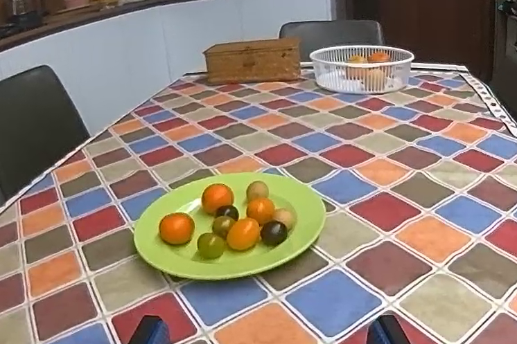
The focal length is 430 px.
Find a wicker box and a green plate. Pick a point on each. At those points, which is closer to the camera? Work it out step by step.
Wicker box: pixel (240, 61), depth ≈ 110.9 cm
Green plate: pixel (294, 195), depth ≈ 53.3 cm
Comparison: 53.3 < 110.9
Answer: green plate
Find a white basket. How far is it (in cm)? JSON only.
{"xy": [333, 67], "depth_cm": 93.5}
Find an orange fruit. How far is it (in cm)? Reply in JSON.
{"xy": [175, 229], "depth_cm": 46.2}
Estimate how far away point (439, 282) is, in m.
0.391
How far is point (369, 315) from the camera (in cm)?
36.5
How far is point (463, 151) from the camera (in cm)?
65.0
